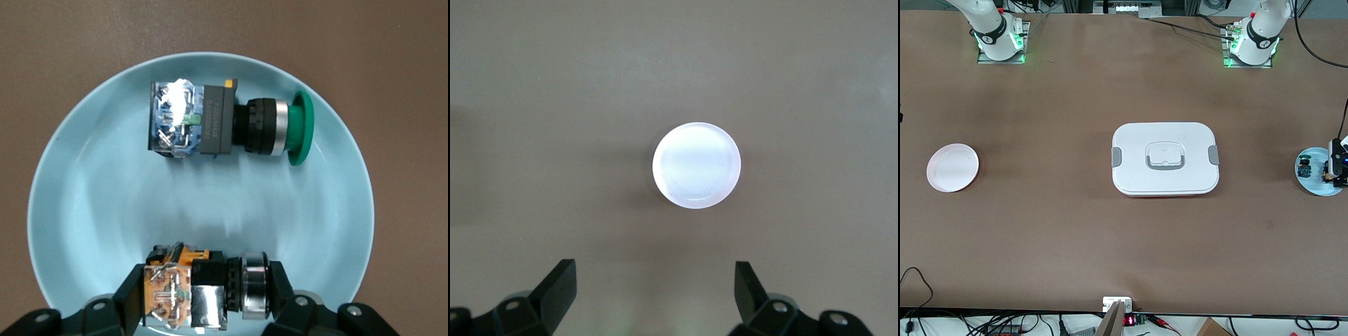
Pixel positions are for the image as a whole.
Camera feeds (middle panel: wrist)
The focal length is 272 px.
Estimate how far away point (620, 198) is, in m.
0.59
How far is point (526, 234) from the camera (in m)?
0.60
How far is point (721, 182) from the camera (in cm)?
59.1
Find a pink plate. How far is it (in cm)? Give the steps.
Pixel: (696, 165)
Endpoints: (652, 165), (740, 165)
Size in the image = 740 - 652 = 88 px
Physical size ≈ 18.7 cm
Depth = focal length × physical size / size in the image = 272 × 18.7 / 88 = 57.8 cm
